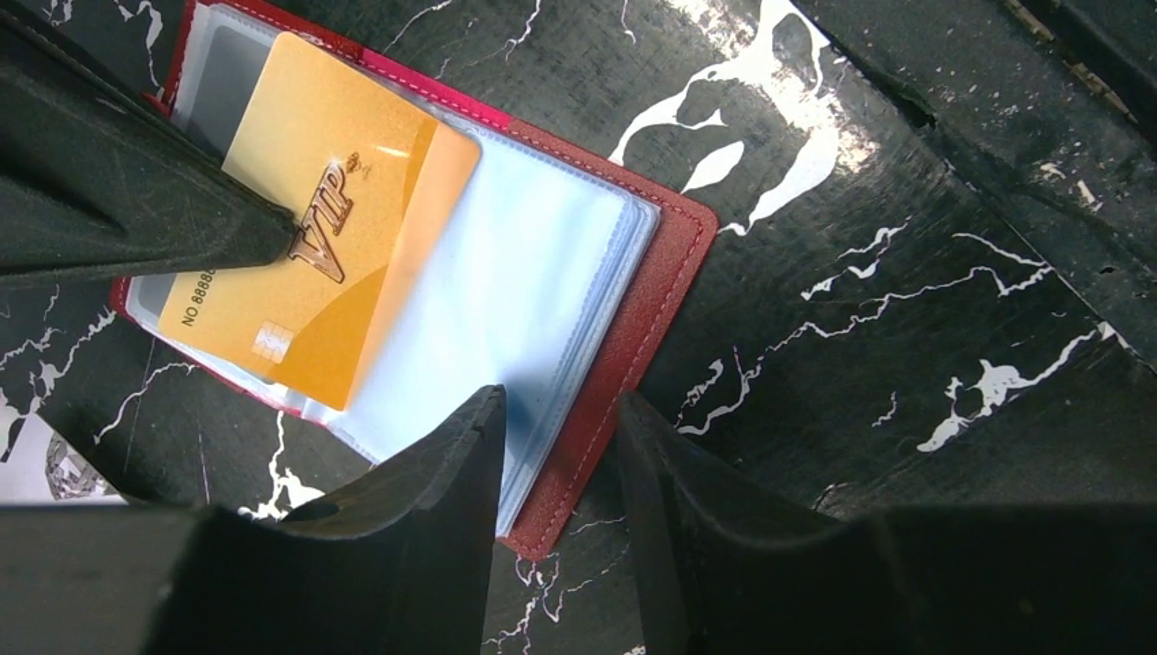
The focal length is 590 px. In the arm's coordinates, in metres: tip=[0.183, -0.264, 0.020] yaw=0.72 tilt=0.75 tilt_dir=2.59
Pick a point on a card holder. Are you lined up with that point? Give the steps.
Card holder: at (572, 358)
Spot straight below the gripper: (562, 398)
Offset right in the image ≈ 0.002 m
Offset up in the image ≈ 0.011 m
Image right, in the arm's axes = (cos(yaw), sin(yaw)) = (cos(0.72), sin(0.72)) = (0.752, 0.659)
Image up, in the arm's axes = (-sin(yaw), cos(yaw)) = (-0.659, 0.752)
Move = offset right × image right + offset up × image up = 0.002 × (0.752, 0.659) + 0.011 × (-0.659, 0.752) = (-0.006, 0.010) m
New position = tip + move = (0.183, -0.264) + (-0.006, 0.010) = (0.177, -0.254) m
Length of the move = √((-0.006)² + 0.010²) = 0.012 m
Lined up (within 0.02 m)? 0.012 < 0.02, so yes
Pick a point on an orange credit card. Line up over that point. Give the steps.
Orange credit card: at (343, 153)
Spot straight below the gripper: (562, 398)
Offset right in the image ≈ -0.055 m
Offset up in the image ≈ 0.062 m
Image right, in the arm's axes = (cos(yaw), sin(yaw)) = (cos(0.72), sin(0.72)) = (0.752, 0.659)
Image up, in the arm's axes = (-sin(yaw), cos(yaw)) = (-0.659, 0.752)
Move = offset right × image right + offset up × image up = -0.055 × (0.752, 0.659) + 0.062 × (-0.659, 0.752) = (-0.082, 0.010) m
New position = tip + move = (0.183, -0.264) + (-0.082, 0.010) = (0.101, -0.254) m
Length of the move = √((-0.082)² + 0.010²) = 0.083 m
Lined up to begin with (within 0.02 m)? 0.083 ≥ 0.02, so no
